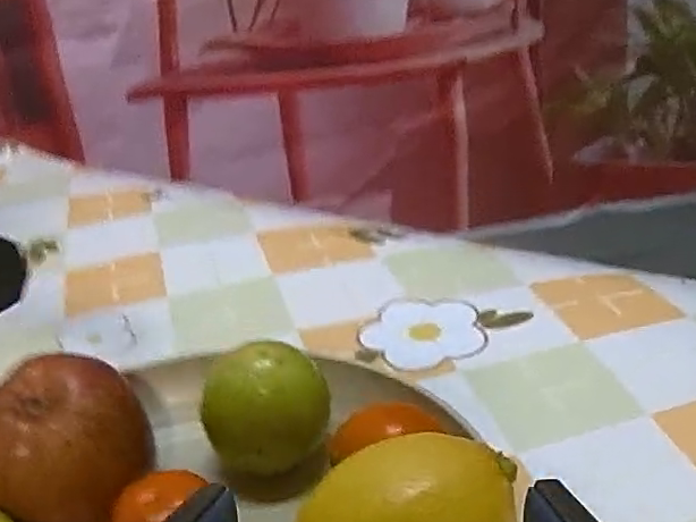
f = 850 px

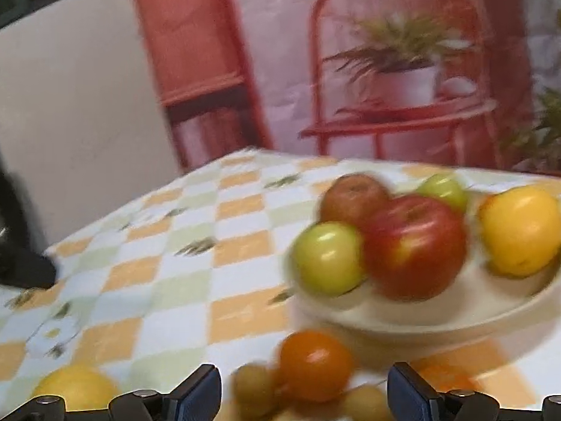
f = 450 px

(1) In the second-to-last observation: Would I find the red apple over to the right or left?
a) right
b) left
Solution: b
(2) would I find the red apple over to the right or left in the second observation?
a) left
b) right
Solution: b
